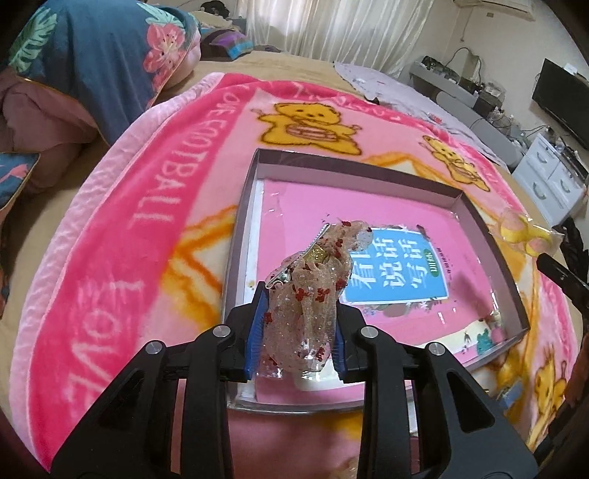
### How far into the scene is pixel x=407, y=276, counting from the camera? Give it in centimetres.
19.3

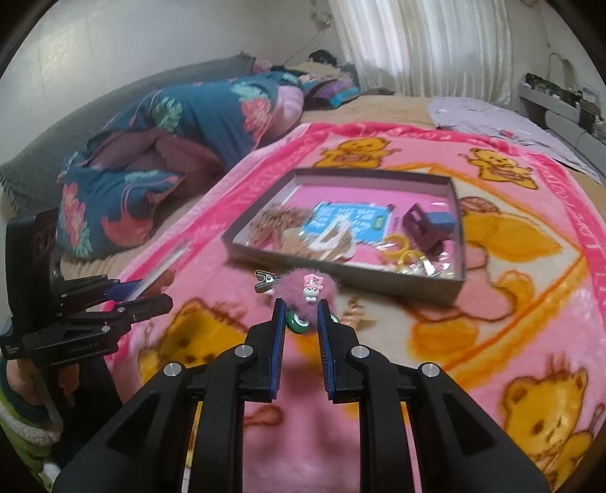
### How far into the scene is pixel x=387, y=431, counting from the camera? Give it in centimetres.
4.1

